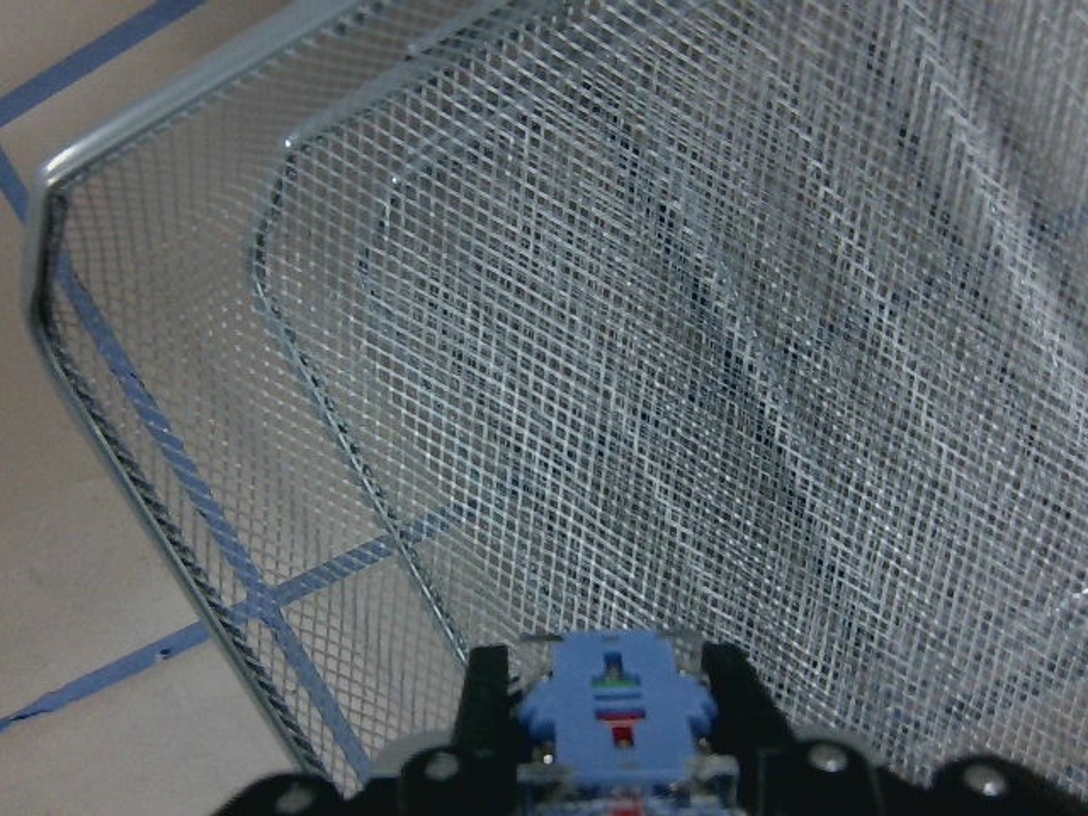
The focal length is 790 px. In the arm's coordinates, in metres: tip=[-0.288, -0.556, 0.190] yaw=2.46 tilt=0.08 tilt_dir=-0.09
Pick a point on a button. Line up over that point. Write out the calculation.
Button: pixel (614, 713)
Going straight down, the gripper lands at: (604, 501)
Error right in the image ≈ 0.001 m
Error up in the image ≈ 0.012 m (as if seen from straight overhead; perspective puts the point's pixel below the landing spot)
Image right, in the arm's axes = (cos(yaw), sin(yaw)) = (cos(2.46), sin(2.46)) = (-0.777, 0.630)
Image up, in the arm's axes = (-sin(yaw), cos(yaw)) = (-0.630, -0.777)
Move = error right × image right + error up × image up = 0.001 × (-0.777, 0.630) + 0.012 × (-0.630, -0.777) = (-0.008, -0.009) m
Target = tip + move = (-0.288, -0.556) + (-0.008, -0.009) = (-0.296, -0.565) m
Length of the move = √((-0.008)² + (-0.009)²) = 0.012 m
Lined up before the move (within 0.02 m)? 0.012 < 0.02, so yes
